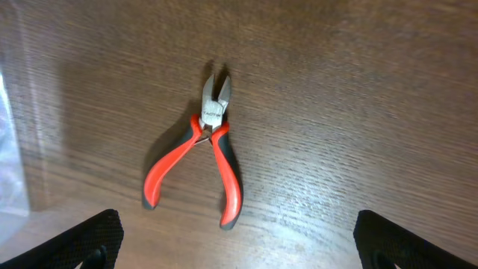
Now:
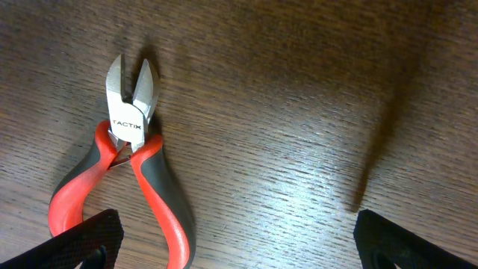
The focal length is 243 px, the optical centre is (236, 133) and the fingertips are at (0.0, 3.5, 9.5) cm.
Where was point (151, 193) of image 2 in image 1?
[221, 158]
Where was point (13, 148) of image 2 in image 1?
[123, 137]
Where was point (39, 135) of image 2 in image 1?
[143, 126]
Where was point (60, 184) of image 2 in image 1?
[158, 157]
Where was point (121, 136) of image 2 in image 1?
[207, 121]
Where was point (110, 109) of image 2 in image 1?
[203, 105]
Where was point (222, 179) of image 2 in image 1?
[263, 151]
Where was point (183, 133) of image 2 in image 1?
[240, 120]
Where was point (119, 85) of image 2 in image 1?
[211, 91]
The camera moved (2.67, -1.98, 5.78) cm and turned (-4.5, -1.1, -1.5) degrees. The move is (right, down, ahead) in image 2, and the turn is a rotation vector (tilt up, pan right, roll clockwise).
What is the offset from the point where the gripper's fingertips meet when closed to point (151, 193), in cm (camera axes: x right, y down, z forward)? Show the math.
Same point in image 1: (221, 158)
Lens distortion: small
Without the rotation = (221, 158) rotated by (4.5, 1.1, 1.5) degrees = (225, 138)
Disparity in x = 225 - 151 = 74 px
Pixels from centre = 225 - 236 = -11 px
Depth = (focal length * move right - pixels from centre * move ahead) / disparity = (243 * 2.67 - (-11) * 5.78) / 74 = (648.81 - (-63.58)) / 74 = 712.39 / 74 = 9.6 cm
Right of the camera = (x - centre x) * depth / focal length = (151 - 236) * 9.6 / 243 = -3.4 cm
Down from the camera = (y - centre y) * depth / focal length = (193 - 133) * 9.6 / 243 = 2.4 cm
From the fingertips = (right, down, depth) - fingertips = (-3.4, 2.4, 9.6) - (0.0, 3.5, 9.5) = (-3.4, -1.1, 0.1) cm
Between the fingers? maybe
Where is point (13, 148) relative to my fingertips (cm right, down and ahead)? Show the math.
Same point in image 1: (123, 137)
Lens distortion: small
Without the rotation = (123, 137) rotated by (4.5, 1.1, 1.5) degrees = (129, 115)
Disparity in x = 129 - 13 = 116 px
Pixels from centre = 129 - 236 = -107 px
Depth = (focal length * move right - pixels from centre * move ahead) / disparity = (243 * 2.67 - (-107) * 5.78) / 116 = (648.81 - (-618.46)) / 116 = 1267.27 / 116 = 10.9 cm
Right of the camera = (x - centre x) * depth / focal length = (13 - 236) * 10.9 / 243 = -10.0 cm
Down from the camera = (y - centre y) * depth / focal length = (148 - 133) * 10.9 / 243 = 0.7 cm
From the fingertips = (right, down, depth) - fingertips = (-10.0, 0.7, 10.9) - (0.0, 3.5, 9.5) = (-10.0, -2.8, 1.4) cm
Between the fingers? no
